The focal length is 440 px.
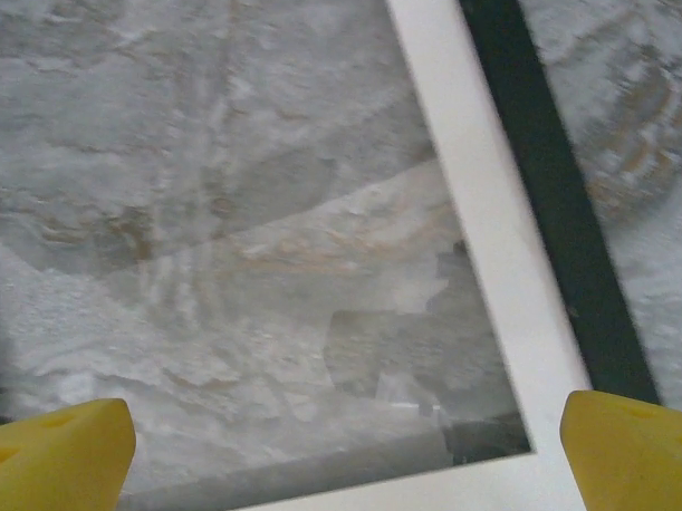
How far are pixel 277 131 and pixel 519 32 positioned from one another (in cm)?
11.3

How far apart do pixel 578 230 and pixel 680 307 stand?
1.95 inches

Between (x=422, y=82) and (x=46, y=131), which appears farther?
(x=46, y=131)

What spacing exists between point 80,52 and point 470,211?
0.225 meters

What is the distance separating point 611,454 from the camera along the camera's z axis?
79 millimetres

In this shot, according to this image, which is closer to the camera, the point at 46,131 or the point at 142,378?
the point at 142,378

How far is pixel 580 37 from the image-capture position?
177 millimetres

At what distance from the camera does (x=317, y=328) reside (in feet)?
0.653

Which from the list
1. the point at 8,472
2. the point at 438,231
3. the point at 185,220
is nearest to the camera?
the point at 8,472

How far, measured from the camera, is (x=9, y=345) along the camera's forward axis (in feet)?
0.788

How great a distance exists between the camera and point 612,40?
0.174 metres

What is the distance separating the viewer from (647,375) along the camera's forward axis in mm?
156

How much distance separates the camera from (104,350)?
0.226 meters

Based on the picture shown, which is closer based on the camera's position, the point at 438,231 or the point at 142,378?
the point at 438,231

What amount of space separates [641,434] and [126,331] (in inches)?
8.67

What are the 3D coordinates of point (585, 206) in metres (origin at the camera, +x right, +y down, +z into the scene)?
(0.093, -0.019, 0.165)

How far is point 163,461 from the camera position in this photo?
0.215 meters

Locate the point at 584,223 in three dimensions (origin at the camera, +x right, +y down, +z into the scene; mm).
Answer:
(93, -12, 164)

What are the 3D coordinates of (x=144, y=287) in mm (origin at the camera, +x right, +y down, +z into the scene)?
(-100, 16, 221)

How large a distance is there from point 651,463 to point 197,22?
9.74 inches

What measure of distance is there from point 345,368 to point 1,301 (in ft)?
0.653

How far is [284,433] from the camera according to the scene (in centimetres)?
20.1

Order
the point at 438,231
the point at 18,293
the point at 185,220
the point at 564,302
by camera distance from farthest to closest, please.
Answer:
the point at 18,293
the point at 185,220
the point at 438,231
the point at 564,302
